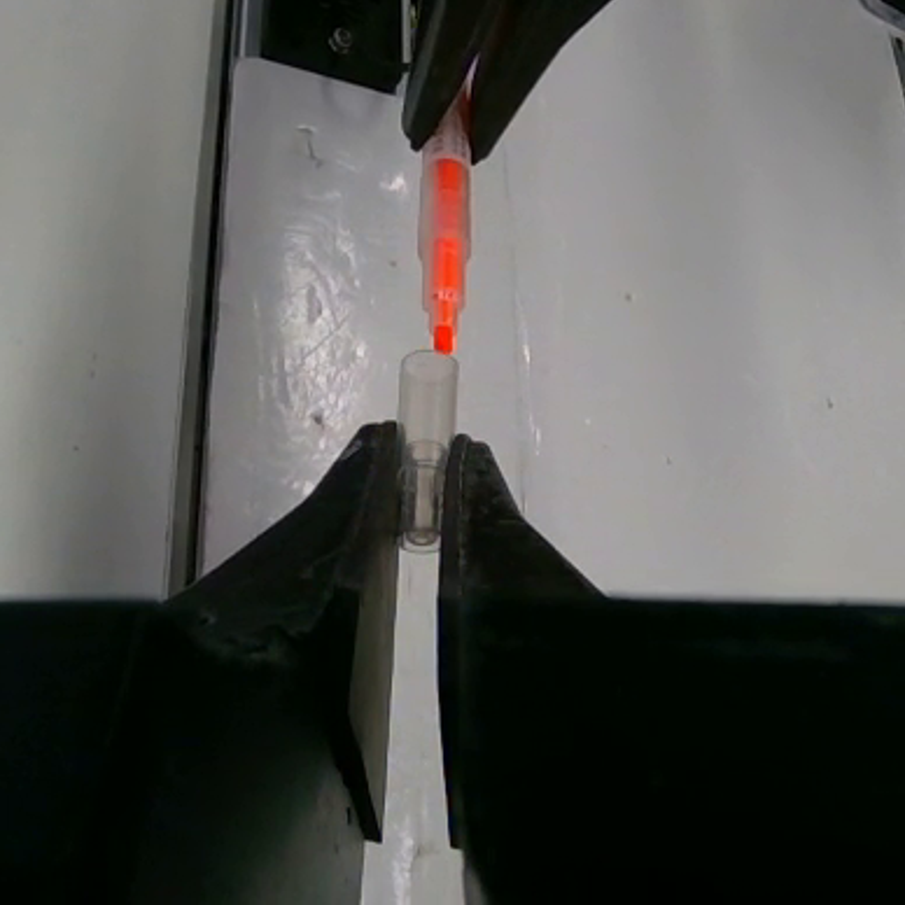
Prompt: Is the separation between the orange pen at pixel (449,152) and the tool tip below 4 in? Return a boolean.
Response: true

